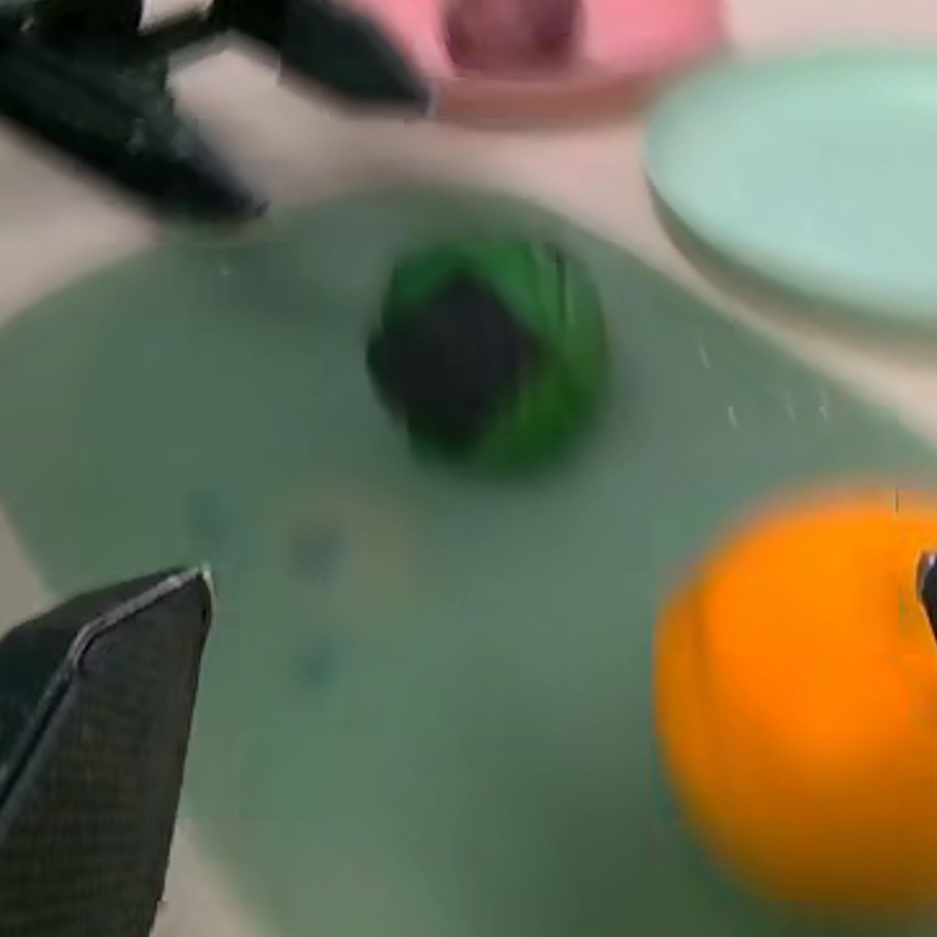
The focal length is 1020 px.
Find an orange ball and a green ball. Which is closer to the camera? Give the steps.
Orange ball: at (809, 729), depth ≈ 15.5 cm
Green ball: at (490, 364), depth ≈ 23.5 cm
Comparison: 15.5 < 23.5
Closer to the camera: orange ball
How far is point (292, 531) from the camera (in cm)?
25.4
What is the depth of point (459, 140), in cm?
40.9
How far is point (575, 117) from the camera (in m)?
0.422
